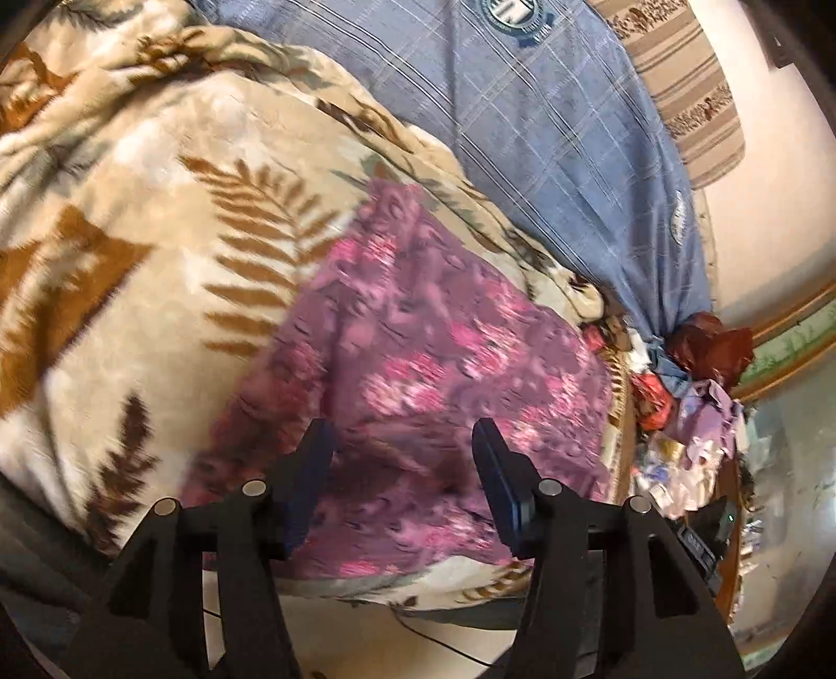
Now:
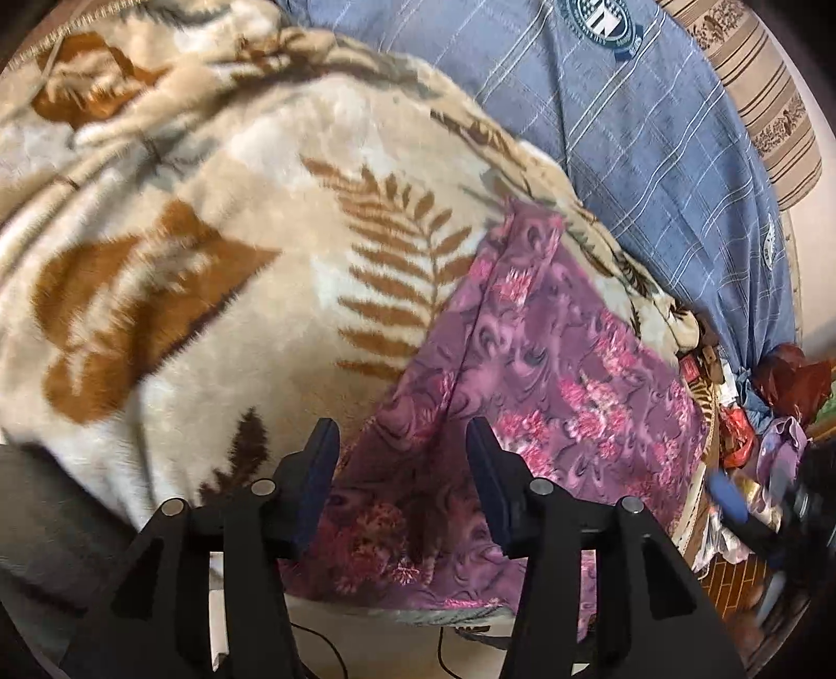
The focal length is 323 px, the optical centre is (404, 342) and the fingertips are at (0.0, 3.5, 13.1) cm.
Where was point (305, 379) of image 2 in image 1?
[177, 361]
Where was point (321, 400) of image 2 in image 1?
[191, 379]
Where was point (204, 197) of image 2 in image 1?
[93, 200]
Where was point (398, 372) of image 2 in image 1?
[259, 348]
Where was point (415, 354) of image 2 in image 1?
[275, 331]
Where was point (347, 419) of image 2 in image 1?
[214, 394]
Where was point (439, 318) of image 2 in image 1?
[299, 296]
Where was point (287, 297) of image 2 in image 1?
[160, 288]
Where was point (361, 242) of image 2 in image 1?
[229, 231]
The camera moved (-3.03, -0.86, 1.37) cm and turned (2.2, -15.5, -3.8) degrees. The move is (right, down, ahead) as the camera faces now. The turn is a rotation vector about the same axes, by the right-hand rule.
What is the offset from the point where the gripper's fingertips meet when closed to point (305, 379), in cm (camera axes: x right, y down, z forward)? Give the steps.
Match in image 1: (177, 361)
Lens distortion: large, but it has little effect on this depth
Without the rotation = (177, 361) rotated by (-2.2, 15.5, 3.8) degrees = (288, 360)
Disparity in y = 360 − 379 = -19 px
Pixels from centre = 360 − 342 = 18 px
Depth = (focal length × move down − pixels from centre × move ahead) ÷ disparity = (323 × (-0.86) − 18 × 1.37) ÷ (-19) = (-277.78 − 24.66) ÷ (-19) = -302.44 ÷ (-19) = 15.9 cm
Right of the camera ≈ -5.1 cm
Down from the camera ≈ 1.9 cm
Offset = (right, down, depth) − fingertips = (-5.1, 1.9, 15.9) − (0.0, 3.5, 13.1) = (-5.1, -1.6, 2.8) cm
Is that point where the fingertips would close? no
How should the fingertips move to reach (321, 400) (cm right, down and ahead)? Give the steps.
Match in image 1: (191, 379)
Lens distortion: too large to triangulate
Depth ≈ 15.0 cm
Right of the camera ≈ -4.0 cm
Down from the camera ≈ 2.8 cm
Offset = (right, down, depth) − fingertips = (-4.0, 2.8, 15.0) − (0.0, 3.5, 13.1) = (-4.0, -0.7, 1.9) cm
Is that point where the fingertips would close? no
